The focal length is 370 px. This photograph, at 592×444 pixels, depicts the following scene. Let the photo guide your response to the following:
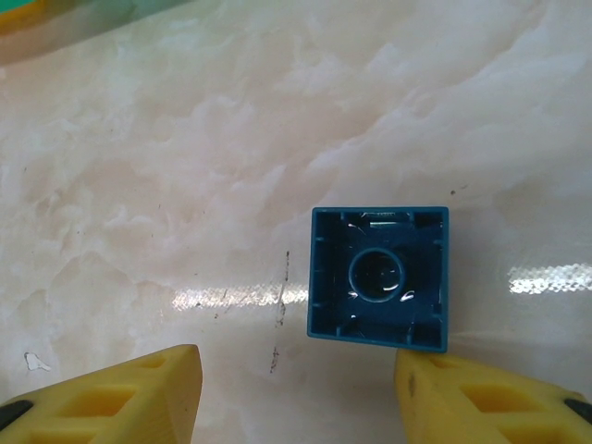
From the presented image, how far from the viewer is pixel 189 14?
14.3 cm

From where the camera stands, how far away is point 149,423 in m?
0.063

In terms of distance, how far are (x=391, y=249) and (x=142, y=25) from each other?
0.139m

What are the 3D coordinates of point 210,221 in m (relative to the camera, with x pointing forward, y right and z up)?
(0.129, -0.030, 0.002)

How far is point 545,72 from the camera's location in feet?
0.313

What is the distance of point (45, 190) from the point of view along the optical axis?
6.41 inches

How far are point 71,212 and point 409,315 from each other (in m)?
0.143

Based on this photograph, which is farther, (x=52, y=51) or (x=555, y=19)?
(x=52, y=51)

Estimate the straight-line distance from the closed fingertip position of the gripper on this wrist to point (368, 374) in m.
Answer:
0.024

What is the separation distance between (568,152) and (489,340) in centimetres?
5.2

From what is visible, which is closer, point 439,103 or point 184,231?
point 439,103

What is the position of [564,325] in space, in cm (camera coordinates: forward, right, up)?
(8.8, 6.6, -2.4)

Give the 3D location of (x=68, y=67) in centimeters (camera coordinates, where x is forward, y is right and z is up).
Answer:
(16.6, -10.5, 7.3)

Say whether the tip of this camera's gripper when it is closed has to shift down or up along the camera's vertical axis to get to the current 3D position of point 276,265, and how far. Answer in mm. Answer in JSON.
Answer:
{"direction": "up", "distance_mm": 22}

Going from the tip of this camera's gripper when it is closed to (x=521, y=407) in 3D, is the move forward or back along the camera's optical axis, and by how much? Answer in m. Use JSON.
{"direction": "back", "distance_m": 0.027}

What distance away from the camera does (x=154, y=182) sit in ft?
0.460

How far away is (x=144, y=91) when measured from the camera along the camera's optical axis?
147 mm

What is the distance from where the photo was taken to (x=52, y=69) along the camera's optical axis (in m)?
0.170

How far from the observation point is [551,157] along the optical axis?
9.3 cm

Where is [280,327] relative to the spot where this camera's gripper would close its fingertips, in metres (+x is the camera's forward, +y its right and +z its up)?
(0.022, -0.006, 0.003)

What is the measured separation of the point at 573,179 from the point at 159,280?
13.2 centimetres

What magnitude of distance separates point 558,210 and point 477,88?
39 millimetres

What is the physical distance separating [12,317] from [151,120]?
4.34 inches

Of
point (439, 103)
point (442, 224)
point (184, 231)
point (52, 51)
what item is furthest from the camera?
point (52, 51)

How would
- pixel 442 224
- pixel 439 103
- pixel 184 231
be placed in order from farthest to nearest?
1. pixel 184 231
2. pixel 439 103
3. pixel 442 224

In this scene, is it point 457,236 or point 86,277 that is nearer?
point 457,236

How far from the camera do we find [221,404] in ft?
0.392
